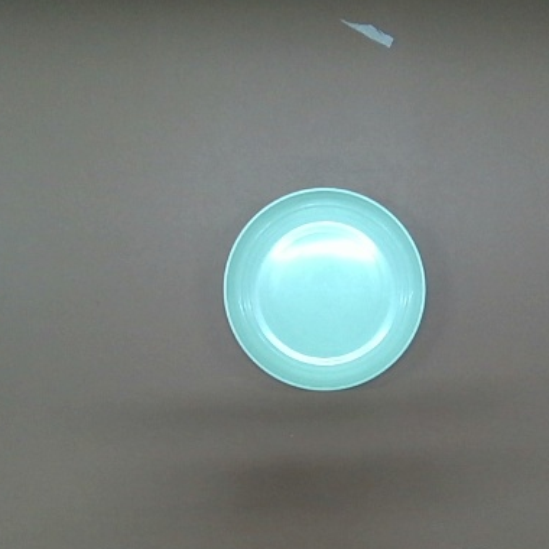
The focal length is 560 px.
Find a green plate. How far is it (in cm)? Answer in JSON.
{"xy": [322, 269], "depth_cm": 56.5}
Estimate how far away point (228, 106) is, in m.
0.55
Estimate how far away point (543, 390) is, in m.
0.59
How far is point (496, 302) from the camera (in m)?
0.58
